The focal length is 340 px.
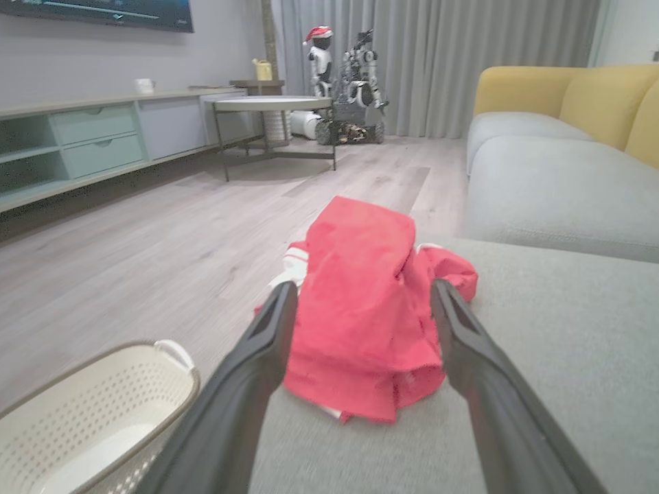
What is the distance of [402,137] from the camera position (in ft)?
11.753

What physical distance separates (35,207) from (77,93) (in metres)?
0.657

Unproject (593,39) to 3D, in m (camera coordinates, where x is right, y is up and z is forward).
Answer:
(2.276, 1.811, 2.681)

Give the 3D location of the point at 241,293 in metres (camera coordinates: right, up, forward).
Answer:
(-0.264, -0.144, 1.047)

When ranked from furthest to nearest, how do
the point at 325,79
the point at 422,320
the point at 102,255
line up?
the point at 325,79 > the point at 102,255 > the point at 422,320

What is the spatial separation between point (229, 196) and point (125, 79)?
1.053 meters

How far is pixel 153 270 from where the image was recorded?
3.968 ft

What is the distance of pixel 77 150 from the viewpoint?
1642 millimetres

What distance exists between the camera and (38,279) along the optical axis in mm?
1193

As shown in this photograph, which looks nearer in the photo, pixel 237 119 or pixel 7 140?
pixel 7 140

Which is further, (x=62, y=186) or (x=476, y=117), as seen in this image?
(x=476, y=117)

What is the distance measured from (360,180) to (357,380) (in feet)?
6.475

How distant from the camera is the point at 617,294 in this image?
33.3cm

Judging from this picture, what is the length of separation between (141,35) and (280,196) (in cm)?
143.8

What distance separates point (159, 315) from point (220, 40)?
2.671m

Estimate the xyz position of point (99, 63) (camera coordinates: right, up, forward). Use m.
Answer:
(-1.303, 1.046, 2.018)

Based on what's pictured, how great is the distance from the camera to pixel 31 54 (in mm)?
1706

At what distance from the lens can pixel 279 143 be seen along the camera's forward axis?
126.60 inches

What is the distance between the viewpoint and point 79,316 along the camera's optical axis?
986 millimetres

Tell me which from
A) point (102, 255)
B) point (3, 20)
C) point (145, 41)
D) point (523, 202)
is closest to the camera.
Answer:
point (523, 202)

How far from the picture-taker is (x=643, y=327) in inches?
11.14

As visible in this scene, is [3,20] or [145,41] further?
[145,41]

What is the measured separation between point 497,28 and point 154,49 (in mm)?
2883
